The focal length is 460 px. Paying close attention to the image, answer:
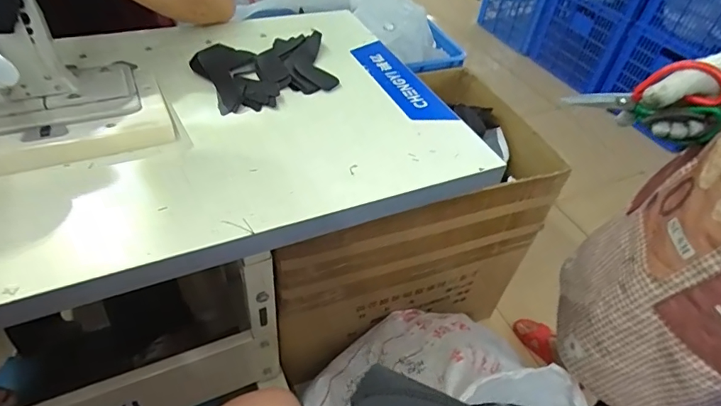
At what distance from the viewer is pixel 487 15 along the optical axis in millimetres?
2439

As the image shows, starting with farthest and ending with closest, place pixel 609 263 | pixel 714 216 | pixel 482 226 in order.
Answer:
pixel 482 226 > pixel 609 263 > pixel 714 216

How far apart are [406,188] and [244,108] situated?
10.55 inches

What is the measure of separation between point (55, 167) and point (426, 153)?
466mm

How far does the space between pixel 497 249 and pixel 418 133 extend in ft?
1.667

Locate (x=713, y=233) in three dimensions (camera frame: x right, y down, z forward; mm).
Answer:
(418, 36, 548)

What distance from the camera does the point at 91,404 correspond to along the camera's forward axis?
0.800 metres

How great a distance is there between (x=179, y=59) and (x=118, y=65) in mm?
87

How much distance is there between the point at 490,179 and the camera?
645 mm

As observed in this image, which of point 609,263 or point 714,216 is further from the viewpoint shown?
point 609,263

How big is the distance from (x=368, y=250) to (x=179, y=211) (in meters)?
0.416

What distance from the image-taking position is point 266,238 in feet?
1.740

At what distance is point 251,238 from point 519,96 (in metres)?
1.867

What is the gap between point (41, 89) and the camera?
1.936 feet

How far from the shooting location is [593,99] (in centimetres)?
70.2

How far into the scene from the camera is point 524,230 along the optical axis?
1053mm

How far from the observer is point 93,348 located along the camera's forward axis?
42.92 inches

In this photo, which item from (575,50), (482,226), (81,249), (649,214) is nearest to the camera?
(81,249)

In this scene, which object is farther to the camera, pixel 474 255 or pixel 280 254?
pixel 474 255

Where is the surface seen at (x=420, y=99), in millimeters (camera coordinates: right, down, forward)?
(96, -167, 741)

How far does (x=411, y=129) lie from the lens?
67.4 cm

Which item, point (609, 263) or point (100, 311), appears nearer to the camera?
point (609, 263)

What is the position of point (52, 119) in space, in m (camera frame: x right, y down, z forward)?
(-0.384, -0.104, 0.576)
